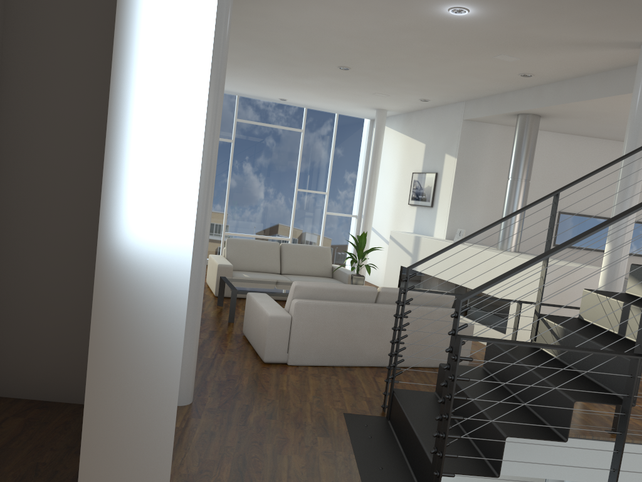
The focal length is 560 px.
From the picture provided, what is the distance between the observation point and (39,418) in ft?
8.30

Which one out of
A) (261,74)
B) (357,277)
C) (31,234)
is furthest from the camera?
(261,74)

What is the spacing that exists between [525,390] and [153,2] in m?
2.33

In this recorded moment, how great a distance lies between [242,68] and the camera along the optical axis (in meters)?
5.93

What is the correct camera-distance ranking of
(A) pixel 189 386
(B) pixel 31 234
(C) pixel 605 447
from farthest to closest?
(C) pixel 605 447 > (A) pixel 189 386 > (B) pixel 31 234

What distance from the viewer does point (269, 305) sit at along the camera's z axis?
155 inches

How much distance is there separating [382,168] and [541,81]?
10.8 feet

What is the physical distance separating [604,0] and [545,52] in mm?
1059

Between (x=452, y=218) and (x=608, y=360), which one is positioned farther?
(x=452, y=218)

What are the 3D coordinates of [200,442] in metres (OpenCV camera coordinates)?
(-0.54, 0.84, 2.49)

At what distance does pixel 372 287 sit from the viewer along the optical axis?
3954 millimetres

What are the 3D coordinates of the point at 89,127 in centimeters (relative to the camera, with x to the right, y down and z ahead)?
(-108, -60, 259)

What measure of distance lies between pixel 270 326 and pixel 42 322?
143 centimetres

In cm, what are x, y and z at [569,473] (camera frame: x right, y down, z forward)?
(142, 124, 316)

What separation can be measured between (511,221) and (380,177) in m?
2.87

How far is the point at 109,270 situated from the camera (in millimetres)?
802

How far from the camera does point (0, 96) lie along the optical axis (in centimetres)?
255

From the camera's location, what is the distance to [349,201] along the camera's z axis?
857 cm

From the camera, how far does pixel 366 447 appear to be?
2645mm

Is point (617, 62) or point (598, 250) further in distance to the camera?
point (598, 250)

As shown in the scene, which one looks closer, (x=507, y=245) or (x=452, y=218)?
(x=507, y=245)

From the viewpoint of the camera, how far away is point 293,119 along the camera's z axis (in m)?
8.10

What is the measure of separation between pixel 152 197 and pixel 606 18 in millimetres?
3431
